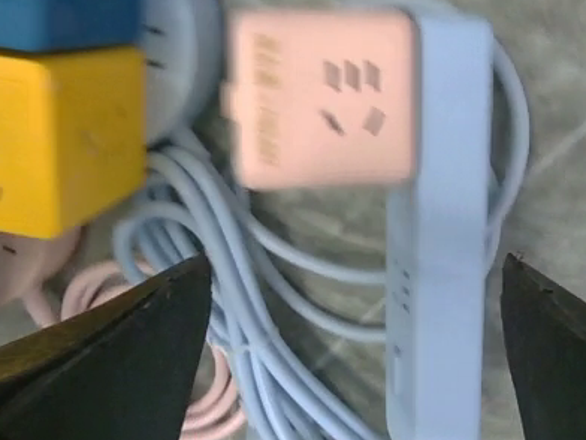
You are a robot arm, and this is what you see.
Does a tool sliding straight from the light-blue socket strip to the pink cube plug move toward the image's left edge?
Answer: Yes.
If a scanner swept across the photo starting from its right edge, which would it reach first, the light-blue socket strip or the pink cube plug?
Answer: The light-blue socket strip.
